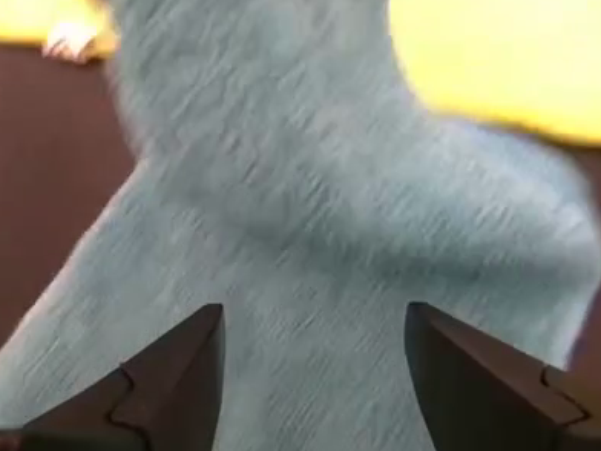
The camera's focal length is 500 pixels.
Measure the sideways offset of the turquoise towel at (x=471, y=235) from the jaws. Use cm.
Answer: 4.5 cm to the right
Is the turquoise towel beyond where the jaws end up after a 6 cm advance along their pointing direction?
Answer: no
